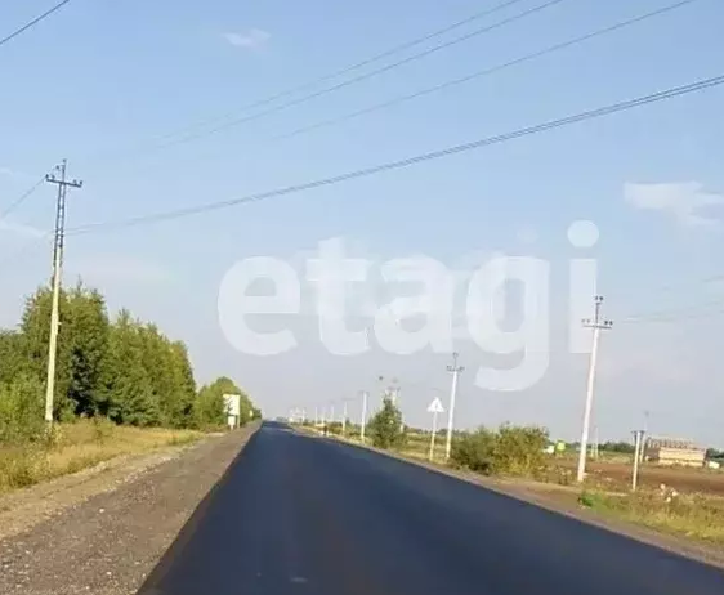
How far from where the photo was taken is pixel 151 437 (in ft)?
248

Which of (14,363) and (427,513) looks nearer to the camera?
(427,513)

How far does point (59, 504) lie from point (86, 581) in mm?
10680

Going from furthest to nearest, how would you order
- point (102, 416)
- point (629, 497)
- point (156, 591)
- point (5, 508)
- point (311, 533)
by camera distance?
point (102, 416), point (629, 497), point (5, 508), point (311, 533), point (156, 591)

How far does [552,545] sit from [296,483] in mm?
12902

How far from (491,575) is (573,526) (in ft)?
32.6

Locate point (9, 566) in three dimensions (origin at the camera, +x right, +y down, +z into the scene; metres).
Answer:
(-3.96, 3.02, 13.44)

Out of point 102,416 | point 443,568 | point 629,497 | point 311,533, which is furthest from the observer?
point 102,416

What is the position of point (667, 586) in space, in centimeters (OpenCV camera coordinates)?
(367, 347, 1400)

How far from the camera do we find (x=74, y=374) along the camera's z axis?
239ft

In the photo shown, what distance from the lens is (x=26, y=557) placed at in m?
14.3

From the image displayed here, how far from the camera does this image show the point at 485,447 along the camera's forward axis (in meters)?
66.4

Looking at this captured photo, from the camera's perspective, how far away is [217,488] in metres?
27.9

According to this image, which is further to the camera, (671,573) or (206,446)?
(206,446)

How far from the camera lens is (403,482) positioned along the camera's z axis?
35985mm

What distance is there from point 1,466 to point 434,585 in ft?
64.7

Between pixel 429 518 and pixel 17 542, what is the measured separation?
8811mm

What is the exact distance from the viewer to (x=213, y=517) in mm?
20277

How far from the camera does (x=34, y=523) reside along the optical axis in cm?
1858

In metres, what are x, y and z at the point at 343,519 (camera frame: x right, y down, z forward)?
(-0.32, 3.87, 20.53)

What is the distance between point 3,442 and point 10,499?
1509 centimetres

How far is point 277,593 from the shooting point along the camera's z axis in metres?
11.7

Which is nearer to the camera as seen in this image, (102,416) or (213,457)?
(213,457)
